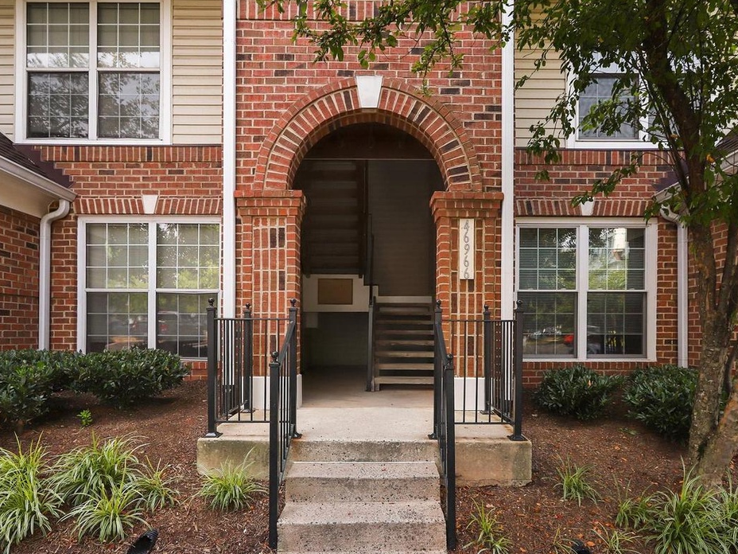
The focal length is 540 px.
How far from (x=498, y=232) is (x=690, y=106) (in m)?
2.05

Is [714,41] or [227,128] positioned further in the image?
[227,128]

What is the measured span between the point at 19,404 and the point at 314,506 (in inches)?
107

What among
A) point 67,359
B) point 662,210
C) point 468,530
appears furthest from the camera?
point 662,210

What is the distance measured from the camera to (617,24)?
3660 mm

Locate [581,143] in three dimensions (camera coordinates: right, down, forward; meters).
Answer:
(2.70, -1.70, 6.74)

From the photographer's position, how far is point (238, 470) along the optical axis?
13.5 ft

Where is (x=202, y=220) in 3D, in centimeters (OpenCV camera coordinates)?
(-214, -74, 693)

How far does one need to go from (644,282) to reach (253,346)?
494 cm

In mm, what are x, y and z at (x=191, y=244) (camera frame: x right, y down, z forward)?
(-2292, -422, 6981)

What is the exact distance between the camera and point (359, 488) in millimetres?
3960

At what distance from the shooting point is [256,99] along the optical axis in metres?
5.54

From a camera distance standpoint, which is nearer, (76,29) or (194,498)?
(194,498)

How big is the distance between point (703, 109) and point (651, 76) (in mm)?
481

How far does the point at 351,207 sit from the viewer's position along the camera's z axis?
9.43 metres

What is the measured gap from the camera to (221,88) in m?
6.84

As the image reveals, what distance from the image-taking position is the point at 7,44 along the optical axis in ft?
22.7

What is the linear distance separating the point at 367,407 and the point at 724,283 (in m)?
3.32

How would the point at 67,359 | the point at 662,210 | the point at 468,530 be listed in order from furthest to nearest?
the point at 662,210 > the point at 67,359 > the point at 468,530

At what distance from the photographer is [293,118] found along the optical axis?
18.1 feet

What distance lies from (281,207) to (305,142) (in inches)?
30.2

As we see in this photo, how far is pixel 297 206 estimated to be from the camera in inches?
217

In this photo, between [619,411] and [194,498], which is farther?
[619,411]
